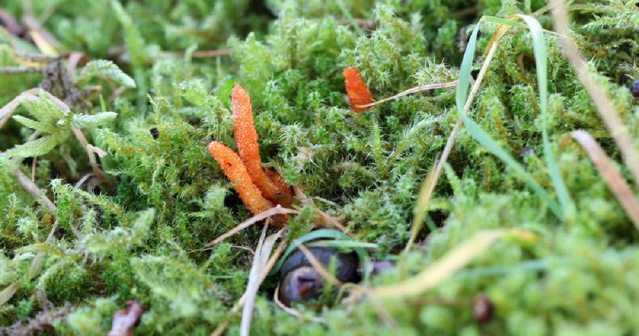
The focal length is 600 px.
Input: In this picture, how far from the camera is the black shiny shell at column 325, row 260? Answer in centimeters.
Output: The camera is 13.0 cm from the black shiny shell at column 325, row 260.
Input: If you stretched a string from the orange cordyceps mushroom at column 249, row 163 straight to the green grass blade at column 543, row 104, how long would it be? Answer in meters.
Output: Around 0.072 m.
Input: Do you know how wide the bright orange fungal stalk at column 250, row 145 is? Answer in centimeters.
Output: 0.5 cm wide.
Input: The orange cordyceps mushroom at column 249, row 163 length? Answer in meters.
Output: I make the orange cordyceps mushroom at column 249, row 163 about 0.036 m.
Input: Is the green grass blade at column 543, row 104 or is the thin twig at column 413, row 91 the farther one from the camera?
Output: The thin twig is further.
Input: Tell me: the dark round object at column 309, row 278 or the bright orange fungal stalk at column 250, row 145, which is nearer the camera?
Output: The dark round object is nearer the lens.
